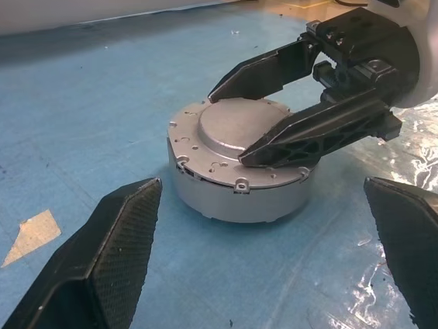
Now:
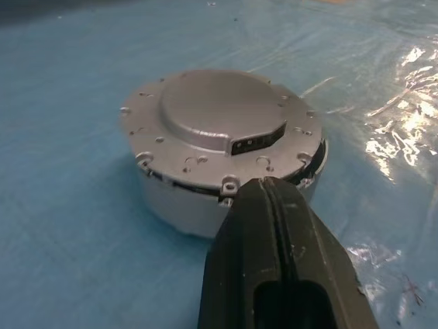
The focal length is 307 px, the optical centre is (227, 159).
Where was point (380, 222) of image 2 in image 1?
[366, 214]
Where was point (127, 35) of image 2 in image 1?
[162, 62]
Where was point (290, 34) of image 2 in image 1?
hidden
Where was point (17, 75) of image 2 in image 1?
[75, 96]
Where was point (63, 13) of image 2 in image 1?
[109, 44]
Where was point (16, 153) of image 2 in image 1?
[80, 156]
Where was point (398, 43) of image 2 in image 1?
hidden
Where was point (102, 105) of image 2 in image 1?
[143, 120]
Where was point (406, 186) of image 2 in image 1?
hidden
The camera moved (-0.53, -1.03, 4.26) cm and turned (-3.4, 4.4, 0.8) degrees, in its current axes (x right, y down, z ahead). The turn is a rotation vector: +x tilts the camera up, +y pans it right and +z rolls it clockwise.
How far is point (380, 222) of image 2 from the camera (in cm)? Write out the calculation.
Same point in image 1: (366, 214)
Lens distortion: small
Corrected for the turn = (366, 214) rotated by (3.4, -4.4, -0.8) degrees = (338, 192)
Parallax in x = 338 - 380 = -42 px
Pixels from centre = 338 - 227 = 111 px
Depth = (focal length * move right - pixels from centre * move ahead) / parallax = (307 * (-0.53) - 111 * 4.26) / (-42) = (-162.71 - 472.86) / (-42) = -635.57 / (-42) = 15.1 cm
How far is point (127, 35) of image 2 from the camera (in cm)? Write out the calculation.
Same point in image 1: (162, 62)
Lens distortion: small
Corrected for the turn = (162, 62) rotated by (3.4, -4.4, -0.8) degrees = (134, 41)
Parallax in x = 134 - 127 = 7 px, too small to triangulate
Depth: about 32.5 cm
